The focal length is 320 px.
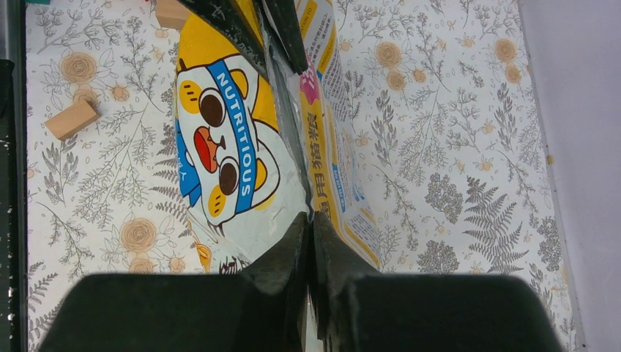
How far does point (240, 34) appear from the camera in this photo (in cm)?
12.1

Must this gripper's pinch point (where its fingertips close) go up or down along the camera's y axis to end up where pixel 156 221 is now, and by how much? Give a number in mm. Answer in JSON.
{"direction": "down", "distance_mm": 31}

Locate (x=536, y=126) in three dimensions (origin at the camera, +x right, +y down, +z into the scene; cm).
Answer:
(35.2, -8.4, 49.5)

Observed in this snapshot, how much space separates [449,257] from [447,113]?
209 millimetres

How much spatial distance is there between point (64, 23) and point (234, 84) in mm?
341

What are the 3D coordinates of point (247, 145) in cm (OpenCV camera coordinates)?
(-4.2, -2.2, 20.1)

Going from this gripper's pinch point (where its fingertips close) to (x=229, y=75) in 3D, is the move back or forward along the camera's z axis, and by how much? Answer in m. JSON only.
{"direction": "forward", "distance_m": 0.052}

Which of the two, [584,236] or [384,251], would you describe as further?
[584,236]

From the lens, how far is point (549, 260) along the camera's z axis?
0.47 meters

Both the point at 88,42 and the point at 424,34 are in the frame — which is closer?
the point at 88,42

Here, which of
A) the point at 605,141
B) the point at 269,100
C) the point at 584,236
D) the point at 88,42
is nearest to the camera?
the point at 269,100

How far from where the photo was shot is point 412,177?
44.5cm

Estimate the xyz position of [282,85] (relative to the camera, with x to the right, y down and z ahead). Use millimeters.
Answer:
(-14, -41, 139)

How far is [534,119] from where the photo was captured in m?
0.50

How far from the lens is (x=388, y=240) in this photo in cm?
42.8

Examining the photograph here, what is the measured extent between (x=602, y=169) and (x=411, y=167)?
0.27 meters

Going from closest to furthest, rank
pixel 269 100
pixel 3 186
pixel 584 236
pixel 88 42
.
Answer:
pixel 269 100, pixel 3 186, pixel 88 42, pixel 584 236

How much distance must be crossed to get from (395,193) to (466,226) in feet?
0.38

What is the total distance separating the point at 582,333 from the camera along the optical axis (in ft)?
1.52

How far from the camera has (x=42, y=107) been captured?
0.37 m

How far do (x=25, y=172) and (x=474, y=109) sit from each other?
0.59 m

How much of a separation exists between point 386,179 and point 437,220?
0.309 ft

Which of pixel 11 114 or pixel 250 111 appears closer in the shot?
pixel 250 111

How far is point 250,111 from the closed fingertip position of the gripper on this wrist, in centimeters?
8.5

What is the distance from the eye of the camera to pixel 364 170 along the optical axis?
0.43 meters

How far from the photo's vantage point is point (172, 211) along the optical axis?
0.38 m

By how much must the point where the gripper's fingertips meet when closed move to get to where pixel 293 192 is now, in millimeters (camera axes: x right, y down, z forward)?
(-10, -11, 23)
